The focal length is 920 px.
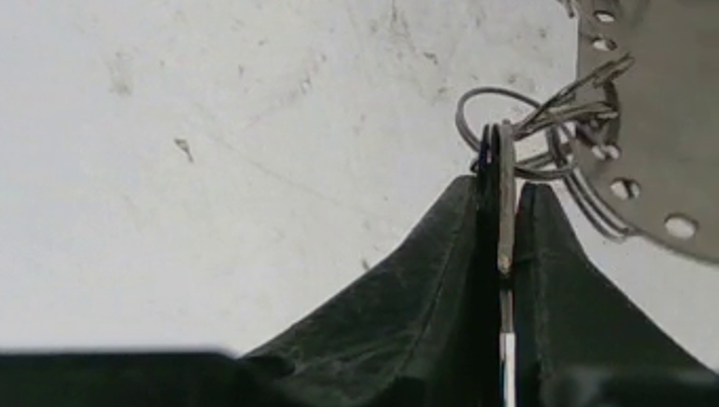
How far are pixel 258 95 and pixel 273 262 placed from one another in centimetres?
7.5

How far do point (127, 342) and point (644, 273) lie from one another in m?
0.278

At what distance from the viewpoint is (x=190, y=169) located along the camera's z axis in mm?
392

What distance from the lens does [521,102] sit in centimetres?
28.5

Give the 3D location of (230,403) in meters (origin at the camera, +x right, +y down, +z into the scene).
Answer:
(-0.005, 0.008, 0.040)

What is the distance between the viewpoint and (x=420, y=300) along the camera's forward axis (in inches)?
3.74

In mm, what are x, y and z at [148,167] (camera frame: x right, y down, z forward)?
(-86, -16, 407)

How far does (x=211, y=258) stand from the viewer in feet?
1.349

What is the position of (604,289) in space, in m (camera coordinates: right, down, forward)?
(0.026, 0.009, 0.096)

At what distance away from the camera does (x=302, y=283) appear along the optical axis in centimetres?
38.5

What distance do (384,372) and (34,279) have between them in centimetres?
45.0

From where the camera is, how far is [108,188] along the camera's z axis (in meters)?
0.429

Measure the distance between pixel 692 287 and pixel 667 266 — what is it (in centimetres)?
1.0

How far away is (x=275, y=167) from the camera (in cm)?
36.4

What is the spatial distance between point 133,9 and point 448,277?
11.56 inches

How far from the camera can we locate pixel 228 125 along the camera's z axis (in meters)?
0.367

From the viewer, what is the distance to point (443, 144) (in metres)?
0.311
